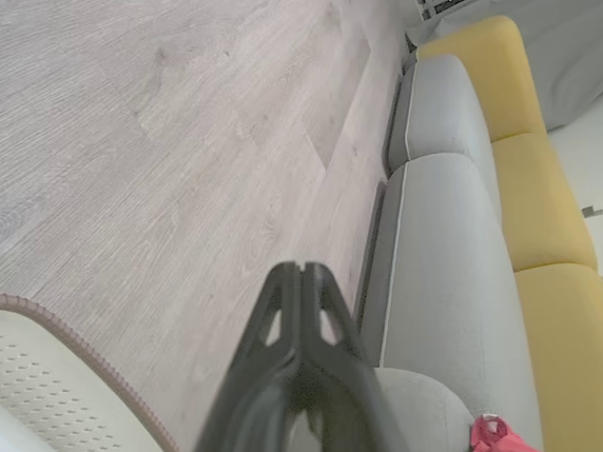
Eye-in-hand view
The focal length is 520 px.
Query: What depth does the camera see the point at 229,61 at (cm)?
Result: Somewhere near 112.7 centimetres.
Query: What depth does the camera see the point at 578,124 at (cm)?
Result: Somewhere near 335.5 centimetres.
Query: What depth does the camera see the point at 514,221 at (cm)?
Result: Somewhere near 231.4 centimetres.
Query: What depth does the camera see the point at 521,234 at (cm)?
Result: Somewhere near 221.9 centimetres.
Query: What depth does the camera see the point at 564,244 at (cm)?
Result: Somewhere near 206.6 centimetres.
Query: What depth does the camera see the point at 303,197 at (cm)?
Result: Somewhere near 128.8 centimetres.
